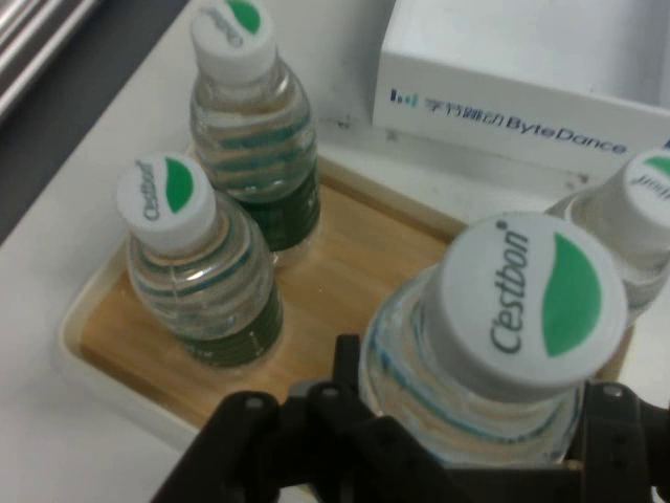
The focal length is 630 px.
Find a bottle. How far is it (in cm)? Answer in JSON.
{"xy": [201, 272], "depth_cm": 24.4}
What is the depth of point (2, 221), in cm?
55.3
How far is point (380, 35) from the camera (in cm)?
47.5
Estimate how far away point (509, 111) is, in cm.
39.2
